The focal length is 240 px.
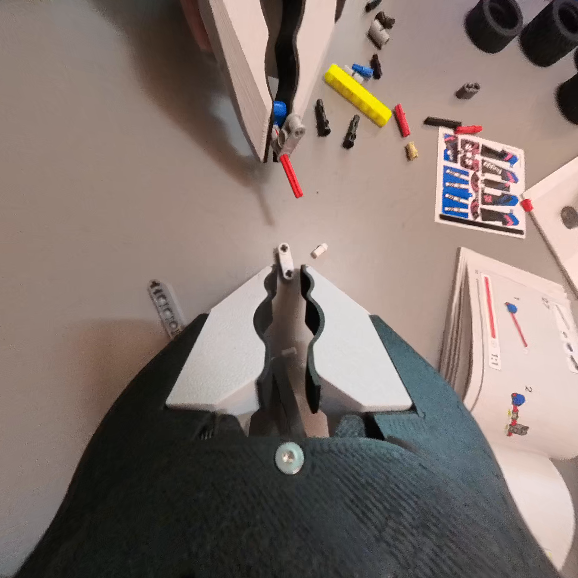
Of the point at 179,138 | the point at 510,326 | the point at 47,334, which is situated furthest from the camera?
the point at 510,326

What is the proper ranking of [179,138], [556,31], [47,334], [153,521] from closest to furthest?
[153,521] → [47,334] → [179,138] → [556,31]

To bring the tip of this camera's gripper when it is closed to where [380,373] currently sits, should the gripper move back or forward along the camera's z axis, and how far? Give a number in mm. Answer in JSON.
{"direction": "back", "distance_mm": 81}

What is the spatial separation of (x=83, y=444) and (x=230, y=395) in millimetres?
122

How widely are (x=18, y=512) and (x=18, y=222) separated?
0.477ft

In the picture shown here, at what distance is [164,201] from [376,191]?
0.143 meters

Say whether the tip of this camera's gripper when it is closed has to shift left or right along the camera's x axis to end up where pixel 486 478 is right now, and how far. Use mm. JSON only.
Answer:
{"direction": "right", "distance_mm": 41}

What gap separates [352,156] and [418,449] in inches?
7.06

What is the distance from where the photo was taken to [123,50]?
14.8cm

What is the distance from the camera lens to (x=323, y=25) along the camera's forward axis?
113mm

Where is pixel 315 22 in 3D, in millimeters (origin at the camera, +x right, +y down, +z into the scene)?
(12, -122, 111)

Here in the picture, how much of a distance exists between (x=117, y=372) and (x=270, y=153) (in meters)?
0.161

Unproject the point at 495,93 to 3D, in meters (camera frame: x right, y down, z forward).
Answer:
(0.178, -0.168, 0.209)

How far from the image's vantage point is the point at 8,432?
12.1cm

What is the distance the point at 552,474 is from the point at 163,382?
0.265m

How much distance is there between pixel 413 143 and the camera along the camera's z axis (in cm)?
18.1

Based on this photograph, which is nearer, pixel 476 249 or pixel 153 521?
pixel 153 521

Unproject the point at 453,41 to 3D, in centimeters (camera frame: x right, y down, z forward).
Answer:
(13.9, -20.8, 20.4)

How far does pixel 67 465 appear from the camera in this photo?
124 millimetres

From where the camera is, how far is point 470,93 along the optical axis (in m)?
0.195

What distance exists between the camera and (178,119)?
15.2 cm

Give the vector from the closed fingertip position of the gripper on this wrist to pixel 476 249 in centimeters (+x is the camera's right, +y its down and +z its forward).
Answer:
(14.7, -1.7, 3.7)

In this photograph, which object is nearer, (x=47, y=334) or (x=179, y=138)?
(x=47, y=334)

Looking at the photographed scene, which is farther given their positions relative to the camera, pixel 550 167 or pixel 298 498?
pixel 550 167

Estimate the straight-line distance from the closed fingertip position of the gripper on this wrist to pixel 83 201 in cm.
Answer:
12.2

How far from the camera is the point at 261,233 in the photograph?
157 millimetres

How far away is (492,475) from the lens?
0.051 metres
